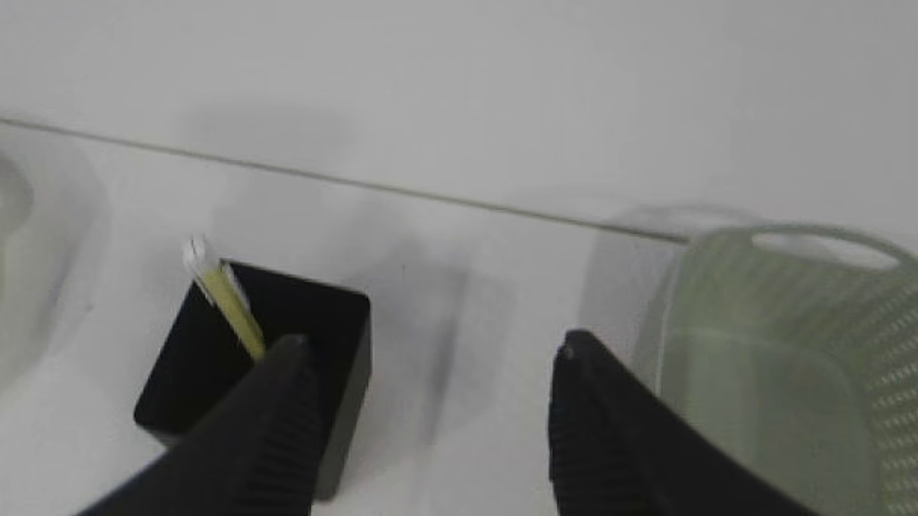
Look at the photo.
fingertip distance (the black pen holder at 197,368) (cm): 22.2
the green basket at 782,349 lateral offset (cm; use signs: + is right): +20.1
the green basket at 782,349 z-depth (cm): 41.8
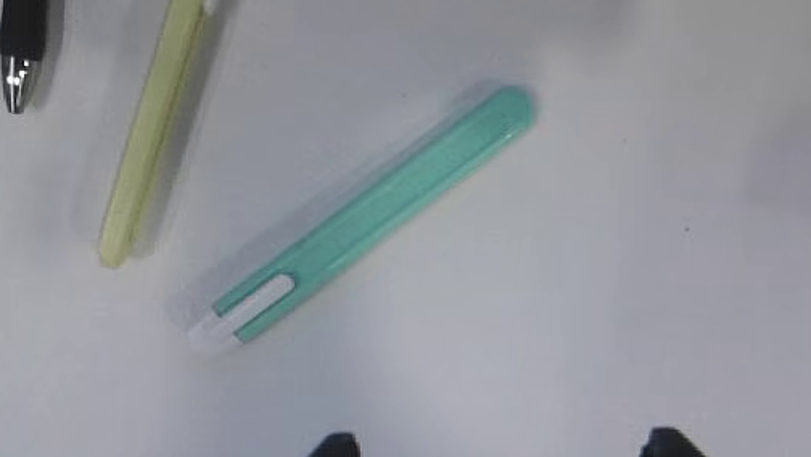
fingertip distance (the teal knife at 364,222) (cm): 14.0
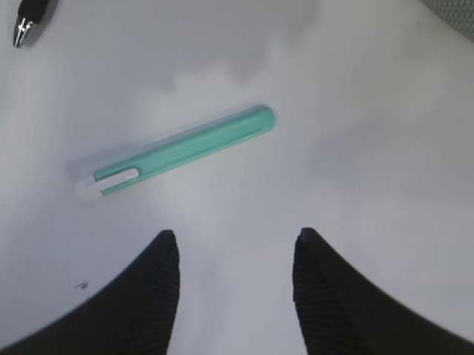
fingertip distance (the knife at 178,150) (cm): 11.5
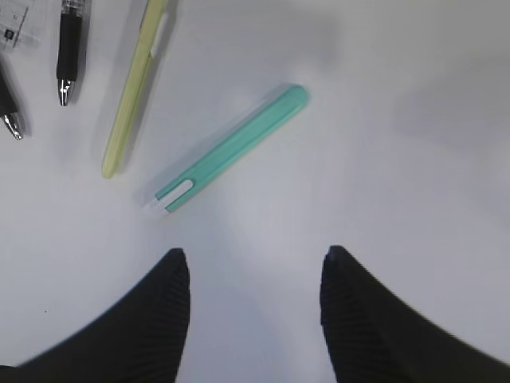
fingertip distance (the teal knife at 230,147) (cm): 13.7
